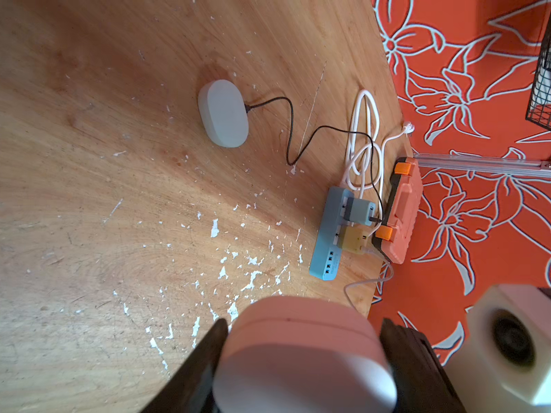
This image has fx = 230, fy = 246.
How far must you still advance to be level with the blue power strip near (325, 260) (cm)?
approx. 25.5 cm
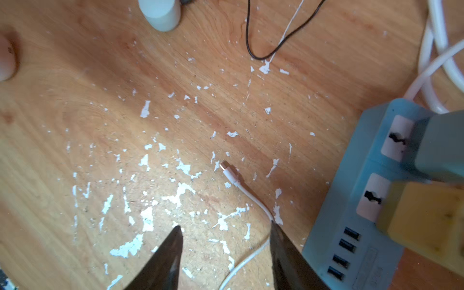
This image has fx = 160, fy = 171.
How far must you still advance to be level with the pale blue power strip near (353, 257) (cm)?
approx. 1.4 cm
